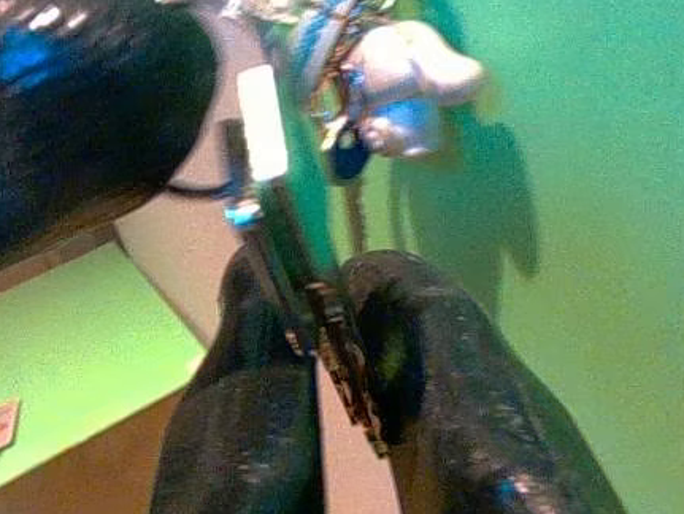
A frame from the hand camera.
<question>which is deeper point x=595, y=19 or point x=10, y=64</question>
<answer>Point x=595, y=19</answer>
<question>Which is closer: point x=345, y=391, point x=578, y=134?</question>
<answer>Point x=345, y=391</answer>
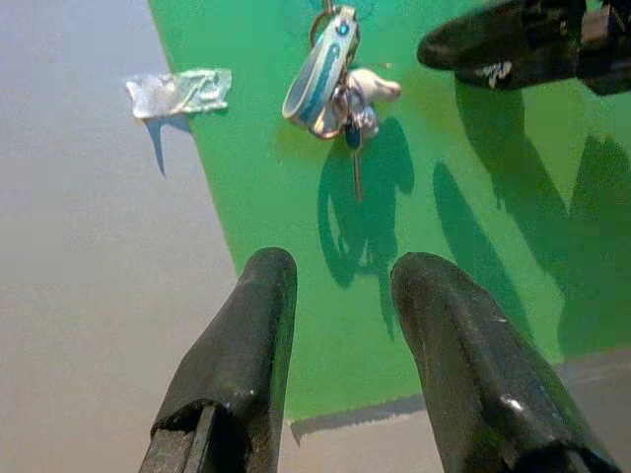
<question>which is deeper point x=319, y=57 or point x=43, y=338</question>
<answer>Point x=43, y=338</answer>
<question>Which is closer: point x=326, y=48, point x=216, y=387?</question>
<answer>Point x=216, y=387</answer>
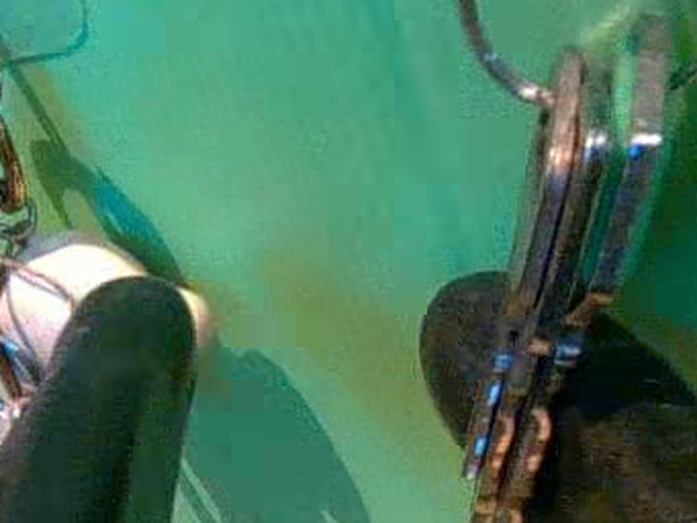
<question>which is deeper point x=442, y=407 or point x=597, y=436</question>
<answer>Point x=442, y=407</answer>
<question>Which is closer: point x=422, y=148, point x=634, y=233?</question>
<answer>Point x=634, y=233</answer>
